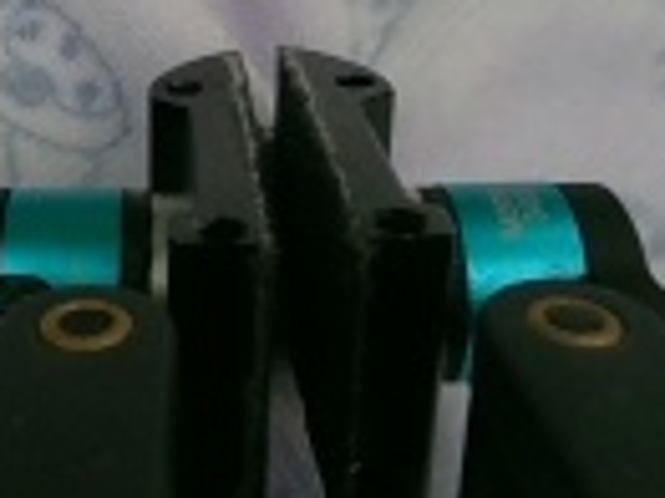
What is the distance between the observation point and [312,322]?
9.4 centimetres

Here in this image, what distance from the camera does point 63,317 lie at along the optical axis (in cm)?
7.3

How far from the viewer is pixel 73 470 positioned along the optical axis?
0.060 m

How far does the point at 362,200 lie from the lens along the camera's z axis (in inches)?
3.32

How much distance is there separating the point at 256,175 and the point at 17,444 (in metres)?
0.035

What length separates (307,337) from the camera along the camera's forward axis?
0.095 m

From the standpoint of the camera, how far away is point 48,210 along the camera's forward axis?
0.085m

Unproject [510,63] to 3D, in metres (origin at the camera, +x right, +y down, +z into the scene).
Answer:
(0.021, -0.023, 0.140)

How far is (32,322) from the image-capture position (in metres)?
0.071

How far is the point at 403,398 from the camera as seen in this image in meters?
0.087

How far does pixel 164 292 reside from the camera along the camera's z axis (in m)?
0.083

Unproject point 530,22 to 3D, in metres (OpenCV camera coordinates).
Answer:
(0.024, -0.029, 0.142)

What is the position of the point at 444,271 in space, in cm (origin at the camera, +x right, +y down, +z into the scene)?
(0.8, 0.1, 8.2)
